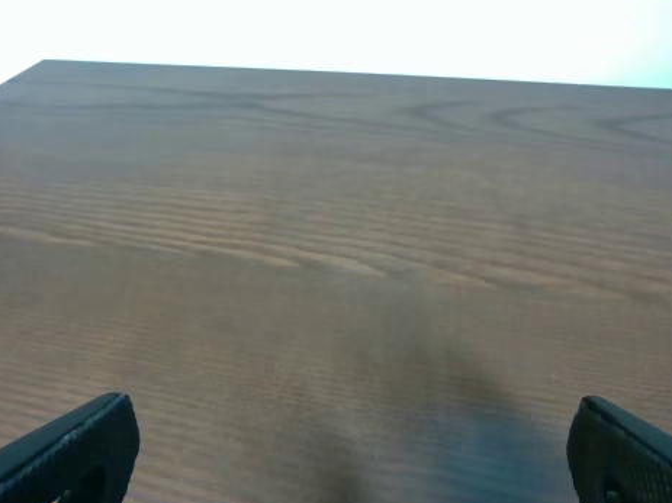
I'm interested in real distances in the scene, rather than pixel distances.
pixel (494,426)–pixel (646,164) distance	31.3 centimetres
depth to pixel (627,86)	55.7 centimetres
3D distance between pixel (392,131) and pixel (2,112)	44.1 centimetres
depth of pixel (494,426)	23.8 centimetres
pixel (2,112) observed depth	53.9 centimetres
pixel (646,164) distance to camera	41.3 centimetres
